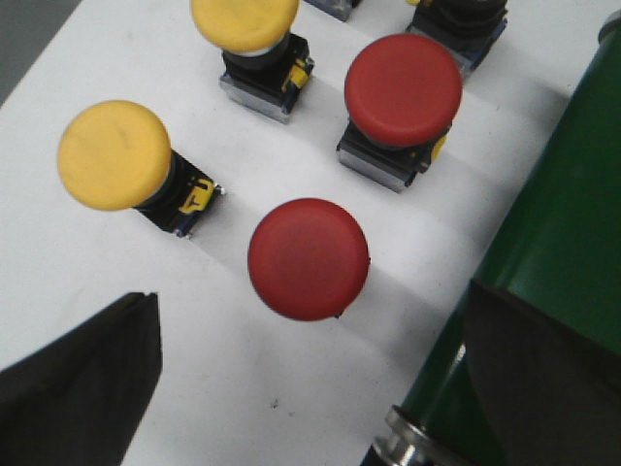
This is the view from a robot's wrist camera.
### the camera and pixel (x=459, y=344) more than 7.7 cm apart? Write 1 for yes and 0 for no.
1

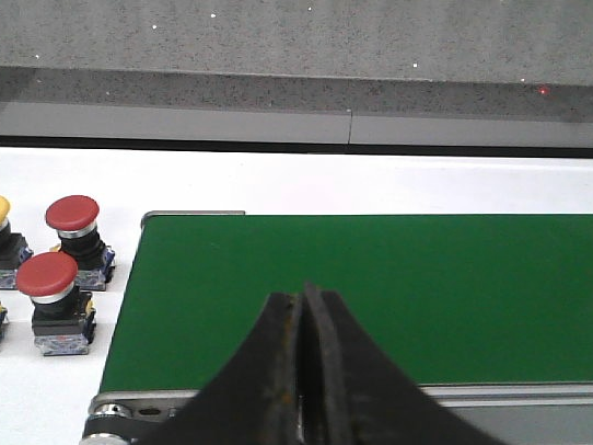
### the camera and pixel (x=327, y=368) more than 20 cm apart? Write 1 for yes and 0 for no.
0

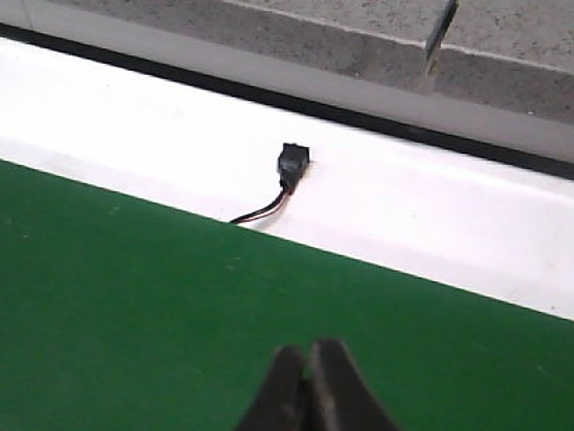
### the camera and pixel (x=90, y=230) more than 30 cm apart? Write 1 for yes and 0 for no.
1

